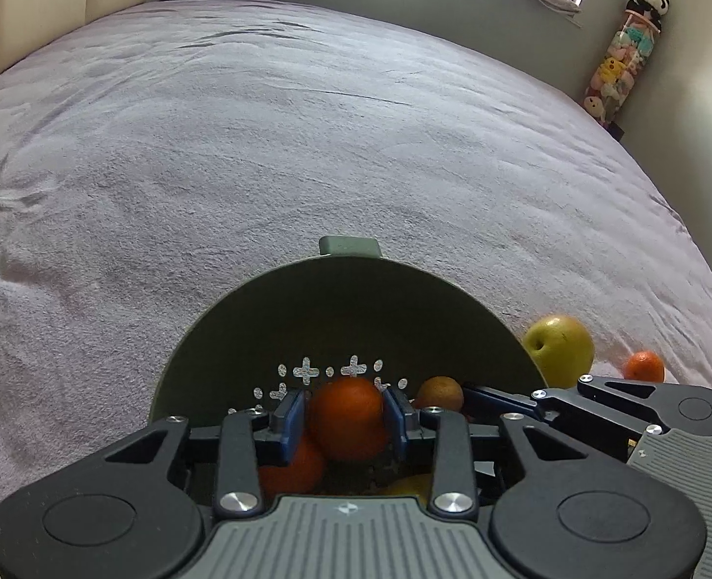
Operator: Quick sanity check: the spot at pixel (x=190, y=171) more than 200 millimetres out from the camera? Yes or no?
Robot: yes
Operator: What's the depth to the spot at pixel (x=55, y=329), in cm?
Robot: approx. 19 centimetres
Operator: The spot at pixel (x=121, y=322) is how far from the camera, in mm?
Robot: approx. 211 millimetres
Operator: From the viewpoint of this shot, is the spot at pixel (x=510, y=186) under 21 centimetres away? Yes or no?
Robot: no
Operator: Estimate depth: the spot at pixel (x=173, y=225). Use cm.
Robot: approx. 27 centimetres
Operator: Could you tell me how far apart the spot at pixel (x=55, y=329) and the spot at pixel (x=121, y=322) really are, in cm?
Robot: approx. 5 centimetres
